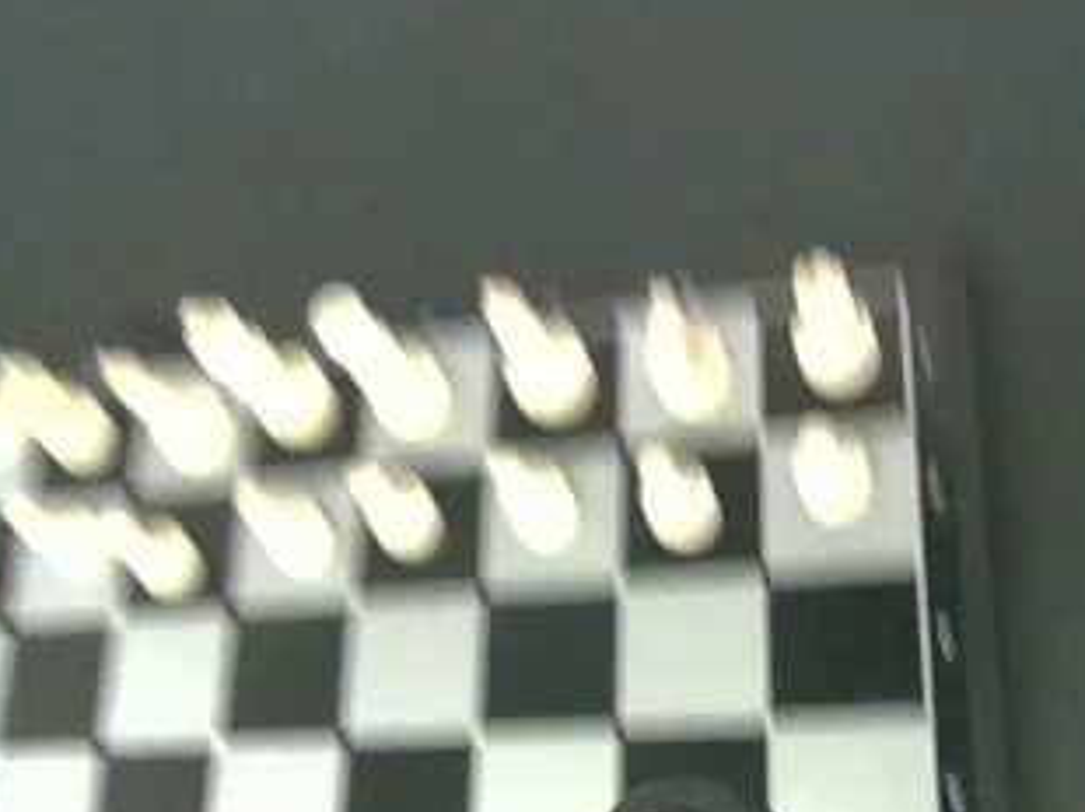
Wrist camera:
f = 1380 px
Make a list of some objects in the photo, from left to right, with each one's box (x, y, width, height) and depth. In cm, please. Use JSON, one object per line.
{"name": "white chess piece", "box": [4, 494, 112, 94], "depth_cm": 33.0}
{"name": "white chess piece", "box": [98, 350, 144, 130], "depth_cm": 33.0}
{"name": "white chess piece", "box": [105, 511, 101, 91], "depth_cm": 32.1}
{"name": "white chess piece", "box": [178, 298, 162, 154], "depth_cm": 32.4}
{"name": "white chess piece", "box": [234, 476, 102, 105], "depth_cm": 31.4}
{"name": "white chess piece", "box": [308, 284, 144, 160], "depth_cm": 31.4}
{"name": "white chess piece", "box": [343, 458, 101, 106], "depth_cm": 30.6}
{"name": "white chess piece", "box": [480, 276, 118, 151], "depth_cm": 30.7}
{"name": "white chess piece", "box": [486, 448, 95, 108], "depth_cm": 30.0}
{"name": "white chess piece", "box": [637, 444, 87, 112], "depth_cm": 29.1}
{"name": "white chess piece", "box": [644, 276, 88, 148], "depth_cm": 29.3}
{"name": "white chess piece", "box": [788, 413, 87, 115], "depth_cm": 28.3}
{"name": "white chess piece", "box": [791, 248, 91, 154], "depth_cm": 29.0}

